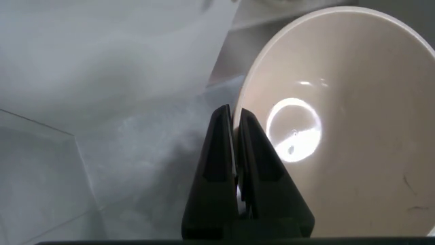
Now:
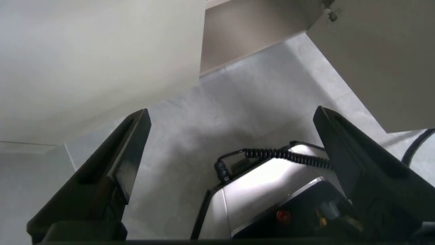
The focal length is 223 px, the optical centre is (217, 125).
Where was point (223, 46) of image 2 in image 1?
[227, 63]
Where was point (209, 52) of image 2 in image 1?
[215, 66]
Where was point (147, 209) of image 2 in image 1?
[146, 203]
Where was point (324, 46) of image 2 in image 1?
hidden
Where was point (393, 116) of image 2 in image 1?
hidden
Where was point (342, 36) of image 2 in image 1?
hidden
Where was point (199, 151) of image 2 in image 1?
[197, 153]
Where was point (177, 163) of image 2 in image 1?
[177, 162]
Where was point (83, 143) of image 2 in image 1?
[93, 138]
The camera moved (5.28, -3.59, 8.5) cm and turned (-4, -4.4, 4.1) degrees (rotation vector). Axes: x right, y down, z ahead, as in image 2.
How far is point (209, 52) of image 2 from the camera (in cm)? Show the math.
In image 1: (215, 66)
Lens distortion: small
Corrected for the turn = (215, 66) rotated by (4, 4.4, -4.1) degrees = (227, 49)
Parallax in x = 227 - 209 = 18 px
Pixels from centre = 227 - 217 = 10 px
Depth = (focal length · move right - pixels from centre · move ahead) / parallax = (223 · 5.28 - 10 · 8.5) / 18 = (1177.44 - 85) / 18 = 1092.44 / 18 = 60.7 cm
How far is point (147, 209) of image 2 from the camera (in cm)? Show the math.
In image 1: (146, 203)
Lens distortion: small
Corrected for the turn = (146, 203) rotated by (4, 4.4, -4.1) degrees = (171, 189)
Parallax in x = 171 - 147 = 24 px
Pixels from centre = 171 - 217 = -46 px
Depth = (focal length · move right - pixels from centre · move ahead) / parallax = (223 · 5.28 - (-46) · 8.5) / 24 = (1177.44 - (-391)) / 24 = 1568.44 / 24 = 65.4 cm
